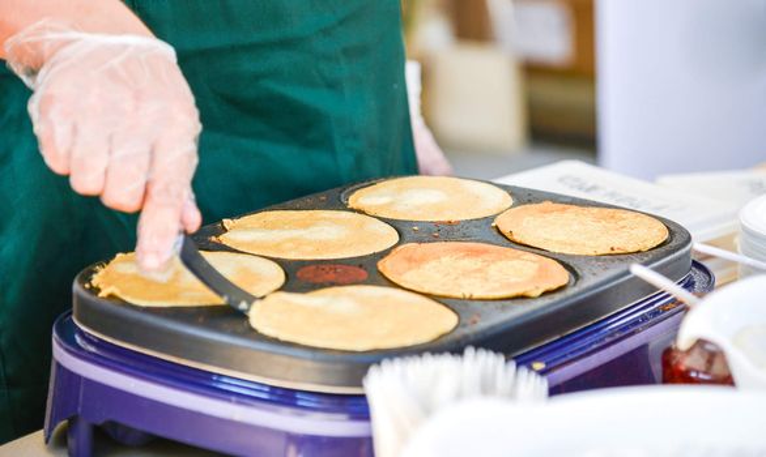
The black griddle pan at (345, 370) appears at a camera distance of 95.8 cm.
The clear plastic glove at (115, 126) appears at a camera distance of 105.9 cm.
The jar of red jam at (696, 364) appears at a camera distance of 97.3 cm.
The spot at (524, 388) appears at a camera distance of 89.0 cm.
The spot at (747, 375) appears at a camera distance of 88.5 cm.
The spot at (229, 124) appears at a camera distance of 139.2 cm.
